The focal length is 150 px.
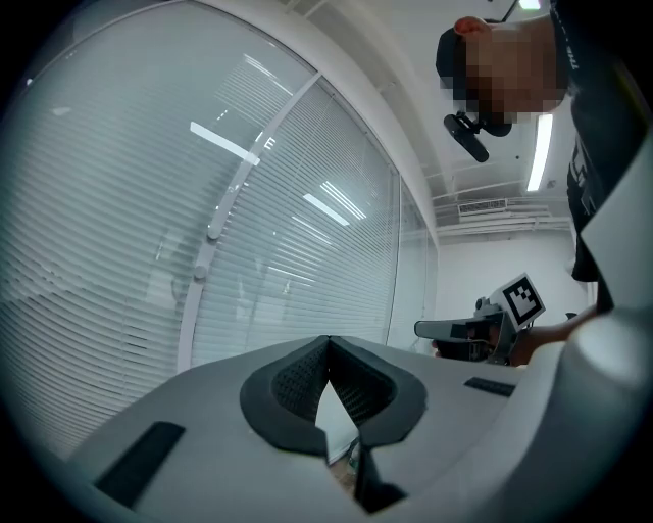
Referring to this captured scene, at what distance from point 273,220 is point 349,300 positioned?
50.9cm

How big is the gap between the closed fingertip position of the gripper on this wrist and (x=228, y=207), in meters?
0.45

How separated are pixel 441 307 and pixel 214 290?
3749mm

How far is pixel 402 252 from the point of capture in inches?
50.79

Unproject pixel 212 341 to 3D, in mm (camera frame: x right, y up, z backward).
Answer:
(-312, -219, -334)

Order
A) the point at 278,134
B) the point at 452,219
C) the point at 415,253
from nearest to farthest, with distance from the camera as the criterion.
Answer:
the point at 278,134
the point at 415,253
the point at 452,219

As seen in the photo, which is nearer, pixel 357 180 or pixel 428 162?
pixel 357 180

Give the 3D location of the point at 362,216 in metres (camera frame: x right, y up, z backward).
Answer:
(0.201, 0.259, -0.852)

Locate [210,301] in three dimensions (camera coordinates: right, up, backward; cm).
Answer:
(-30.9, -10.8, -34.3)

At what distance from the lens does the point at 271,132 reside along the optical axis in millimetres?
462

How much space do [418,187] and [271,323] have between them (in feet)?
8.47

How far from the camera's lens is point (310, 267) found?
0.58m

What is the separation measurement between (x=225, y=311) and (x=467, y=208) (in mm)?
3707

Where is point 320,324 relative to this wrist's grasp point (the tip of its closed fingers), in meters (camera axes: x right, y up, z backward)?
(-0.036, -0.208, -0.498)

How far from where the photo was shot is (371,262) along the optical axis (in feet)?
2.96

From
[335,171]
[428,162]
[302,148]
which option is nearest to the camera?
[302,148]

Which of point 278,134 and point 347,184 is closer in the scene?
point 278,134

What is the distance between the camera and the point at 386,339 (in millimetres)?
1033

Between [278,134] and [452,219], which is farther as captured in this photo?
[452,219]

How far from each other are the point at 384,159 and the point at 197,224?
4.675ft

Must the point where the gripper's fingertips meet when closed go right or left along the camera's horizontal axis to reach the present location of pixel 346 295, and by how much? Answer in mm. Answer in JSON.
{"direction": "right", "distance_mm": 82}

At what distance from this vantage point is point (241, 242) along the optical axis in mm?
407

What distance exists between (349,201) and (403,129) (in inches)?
93.67

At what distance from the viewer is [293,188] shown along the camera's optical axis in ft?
1.75

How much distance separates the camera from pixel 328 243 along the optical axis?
65.1 cm

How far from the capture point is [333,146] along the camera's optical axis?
0.70m

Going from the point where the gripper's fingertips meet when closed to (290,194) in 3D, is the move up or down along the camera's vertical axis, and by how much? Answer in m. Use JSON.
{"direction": "up", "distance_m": 0.296}
